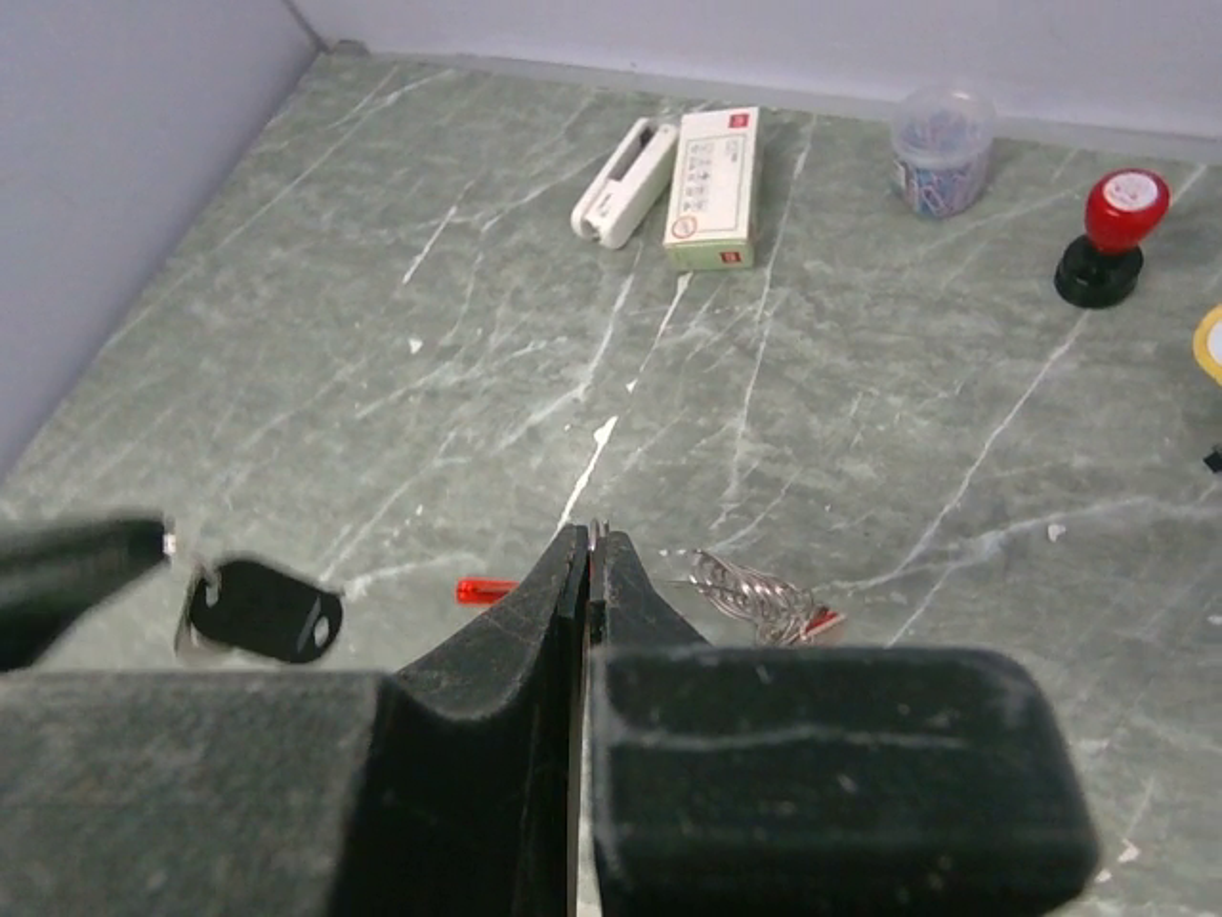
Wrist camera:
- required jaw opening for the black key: 2.1 centimeters
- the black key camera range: 18.3 centimeters
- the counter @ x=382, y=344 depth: 57.7 centimeters
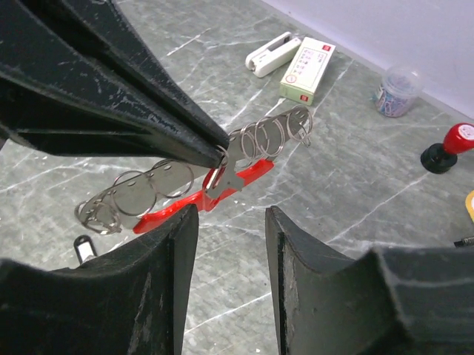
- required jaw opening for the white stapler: 4.4 centimeters
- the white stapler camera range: 49.1 centimeters
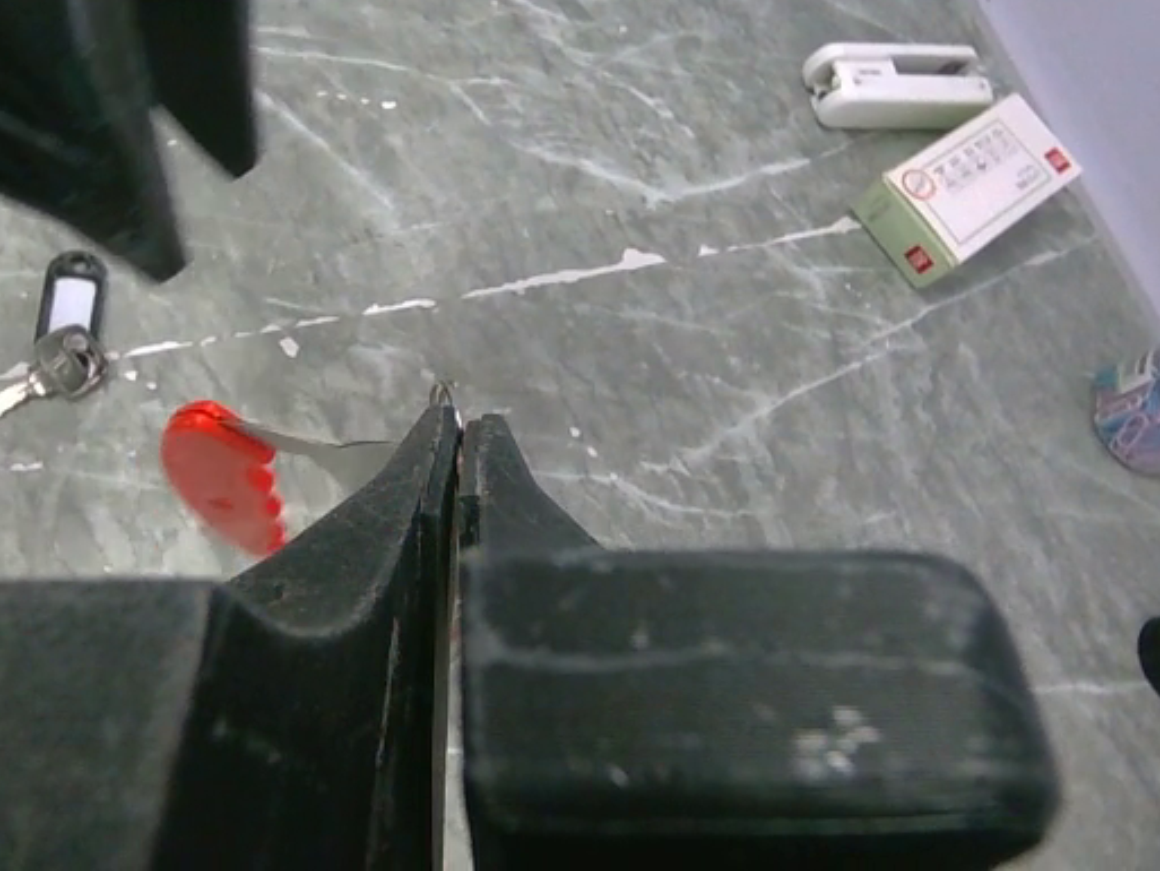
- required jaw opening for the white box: 5.4 centimeters
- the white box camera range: 43.7 centimeters
